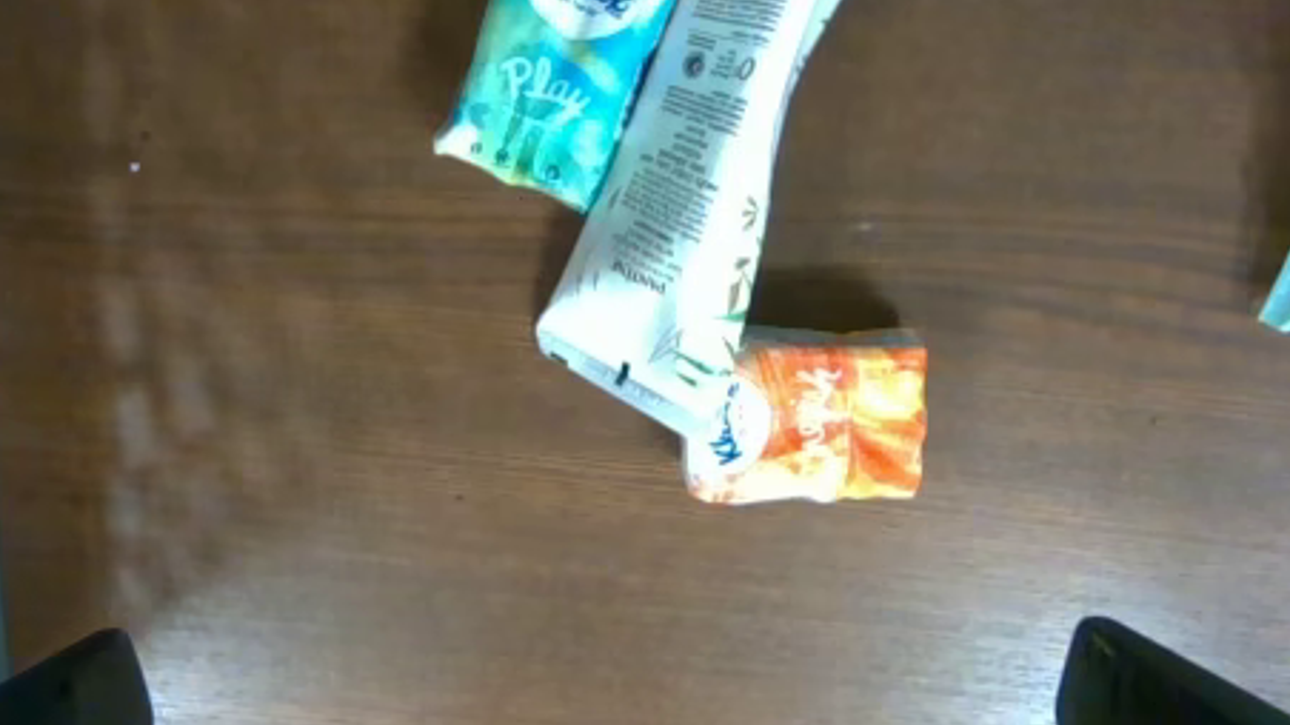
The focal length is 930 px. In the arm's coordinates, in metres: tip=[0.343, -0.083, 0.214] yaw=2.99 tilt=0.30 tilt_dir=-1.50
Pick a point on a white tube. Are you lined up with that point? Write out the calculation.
White tube: pixel (643, 318)
Where the gripper would land: (651, 363)
Gap right in the image ≈ -0.003 m
Gap up in the image ≈ 0.014 m
Image right, in the arm's axes = (cos(yaw), sin(yaw)) = (cos(2.99), sin(2.99)) = (-0.989, 0.151)
Image up, in the arm's axes = (-sin(yaw), cos(yaw)) = (-0.151, -0.989)
Move = gap right × image right + gap up × image up = -0.003 × (-0.989, 0.151) + 0.014 × (-0.151, -0.989) = (0.001, -0.014) m
Target = tip + move = (0.343, -0.083) + (0.001, -0.014) = (0.344, -0.097) m
Length of the move = √(0.001² + (-0.014)²) = 0.014 m
Lined up (within 0.02 m)? 0.014 < 0.02, so yes
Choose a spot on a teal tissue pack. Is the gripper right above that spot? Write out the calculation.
Teal tissue pack: pixel (580, 7)
Where the gripper would land: (651, 363)
Gap right in the image ≈ -0.022 m
Gap up in the image ≈ 0.104 m
Image right, in the arm's axes = (cos(yaw), sin(yaw)) = (cos(2.99), sin(2.99)) = (-0.989, 0.151)
Image up, in the arm's axes = (-sin(yaw), cos(yaw)) = (-0.151, -0.989)
Move = gap right × image right + gap up × image up = -0.022 × (-0.989, 0.151) + 0.104 × (-0.151, -0.989) = (0.006, -0.106) m
Target = tip + move = (0.343, -0.083) + (0.006, -0.106) = (0.349, -0.189) m
Length of the move = √(0.006² + (-0.106)²) = 0.106 m
Lined up (within 0.02 m)? 0.106 ≥ 0.02, so no
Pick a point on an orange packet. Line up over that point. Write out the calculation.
Orange packet: pixel (820, 418)
Where the gripper would land: (651, 363)
Gap right in the image ≈ 0.053 m
Gap up in the image ≈ -0.018 m
Image right, in the arm's axes = (cos(yaw), sin(yaw)) = (cos(2.99), sin(2.99)) = (-0.989, 0.151)
Image up, in the arm's axes = (-sin(yaw), cos(yaw)) = (-0.151, -0.989)
Move = gap right × image right + gap up × image up = 0.053 × (-0.989, 0.151) + (-0.018) × (-0.151, -0.989) = (-0.050, 0.026) m
Target = tip + move = (0.343, -0.083) + (-0.050, 0.026) = (0.293, -0.057) m
Length of the move = √((-0.050)² + 0.026²) = 0.056 m
Lined up before moving (within 0.02 m)? 0.056 ≥ 0.02, so no
